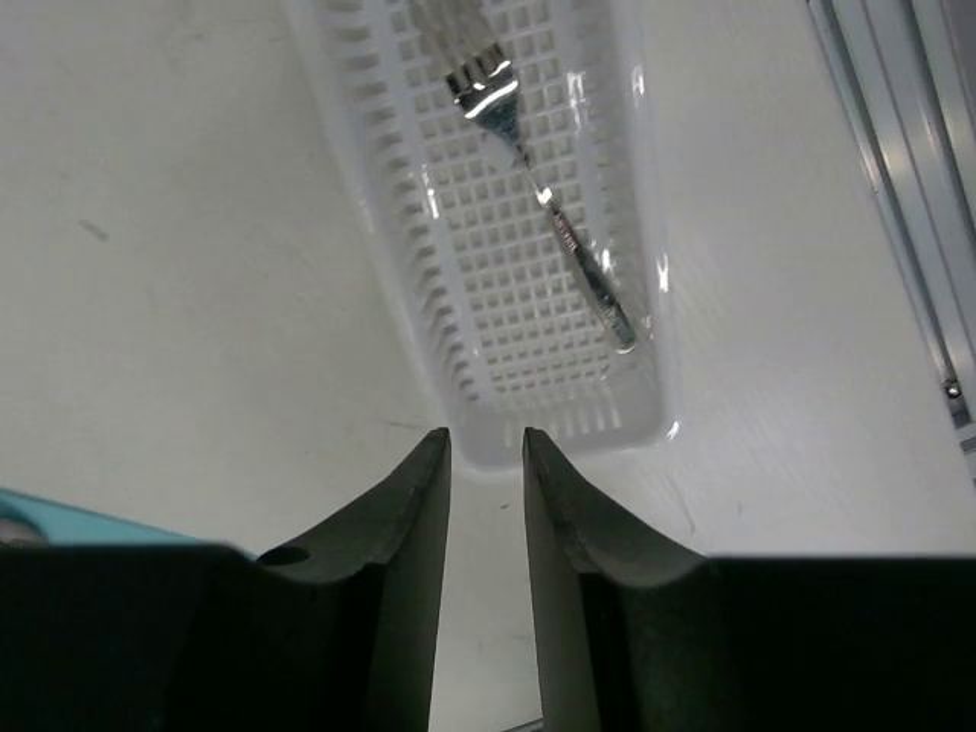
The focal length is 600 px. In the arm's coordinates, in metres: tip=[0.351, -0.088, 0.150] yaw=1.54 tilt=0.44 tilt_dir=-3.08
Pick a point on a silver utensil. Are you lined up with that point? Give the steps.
Silver utensil: pixel (465, 49)
Going straight down, the gripper lands at: (500, 287)
Offset right in the image: about -0.014 m
Offset up in the image: about 0.095 m
Image right, in the arm's axes = (cos(yaw), sin(yaw)) = (cos(1.54), sin(1.54)) = (0.031, 1.000)
Image up, in the arm's axes = (-sin(yaw), cos(yaw)) = (-1.000, 0.031)
Move = offset right * image right + offset up * image up = -0.014 * (0.031, 1.000) + 0.095 * (-1.000, 0.031) = (-0.095, -0.011) m
Target = tip + move = (0.351, -0.088) + (-0.095, -0.011) = (0.256, -0.099) m
Length of the move = sqrt((-0.095)^2 + (-0.011)^2) = 0.096 m
Lined up (within 0.02 m)? 0.096 >= 0.02, so no
